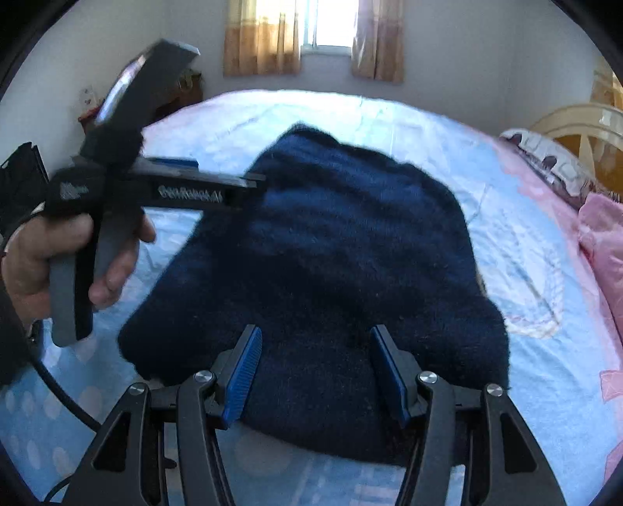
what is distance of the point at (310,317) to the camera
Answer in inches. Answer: 5.0 in
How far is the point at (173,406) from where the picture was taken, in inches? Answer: 2.3 in
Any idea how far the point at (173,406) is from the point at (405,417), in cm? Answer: 7.5 cm
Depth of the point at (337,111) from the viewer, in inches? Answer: 23.2 in
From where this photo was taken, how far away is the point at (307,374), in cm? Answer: 10.8 cm
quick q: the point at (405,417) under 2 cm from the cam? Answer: no
